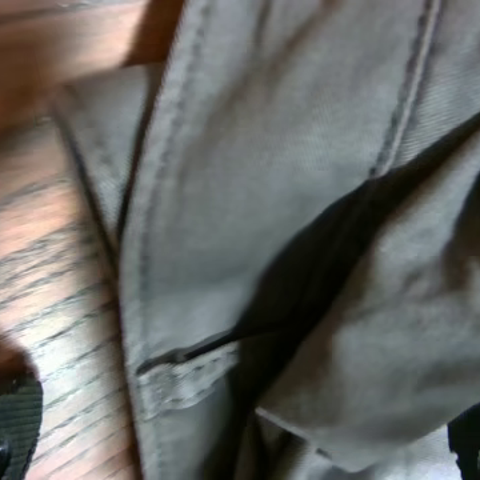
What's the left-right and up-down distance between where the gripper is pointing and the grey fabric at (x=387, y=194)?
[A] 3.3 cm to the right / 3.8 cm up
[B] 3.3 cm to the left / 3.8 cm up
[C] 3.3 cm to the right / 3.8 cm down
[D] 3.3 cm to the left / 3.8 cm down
A
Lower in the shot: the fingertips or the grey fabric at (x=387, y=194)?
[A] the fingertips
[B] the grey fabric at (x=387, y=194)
A
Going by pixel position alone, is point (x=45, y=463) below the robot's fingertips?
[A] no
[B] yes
B
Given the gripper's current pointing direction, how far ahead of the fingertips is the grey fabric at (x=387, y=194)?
2.3 cm
